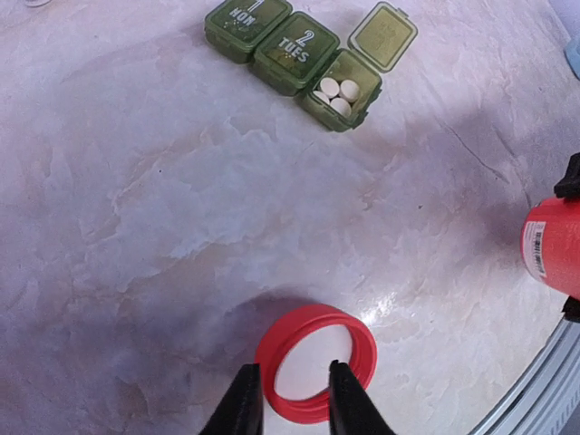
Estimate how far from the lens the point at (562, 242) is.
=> about 10.9 centimetres
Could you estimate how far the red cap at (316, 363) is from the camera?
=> about 14.0 centimetres
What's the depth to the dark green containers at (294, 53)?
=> about 13.2 centimetres
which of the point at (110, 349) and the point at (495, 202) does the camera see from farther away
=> the point at (495, 202)
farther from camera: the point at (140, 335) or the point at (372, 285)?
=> the point at (372, 285)
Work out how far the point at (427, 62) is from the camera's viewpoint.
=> about 19.2 centimetres
